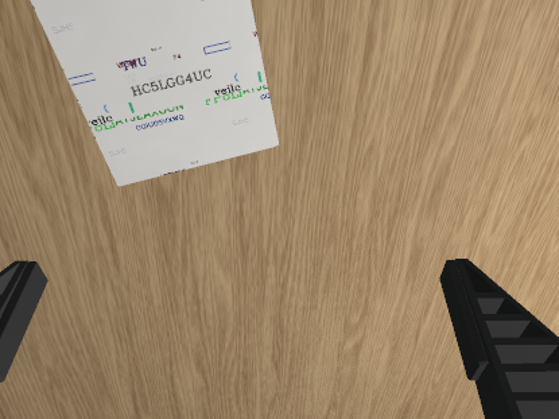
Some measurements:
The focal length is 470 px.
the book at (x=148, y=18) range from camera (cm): 28.3
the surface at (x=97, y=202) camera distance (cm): 37.7
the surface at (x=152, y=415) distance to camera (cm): 57.2
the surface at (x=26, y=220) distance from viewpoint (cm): 37.4
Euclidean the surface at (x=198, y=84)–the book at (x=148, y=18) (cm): 5.2
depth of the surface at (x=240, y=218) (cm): 41.7
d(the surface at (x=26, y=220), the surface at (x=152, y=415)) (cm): 31.0
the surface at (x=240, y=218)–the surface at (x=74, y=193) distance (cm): 13.6
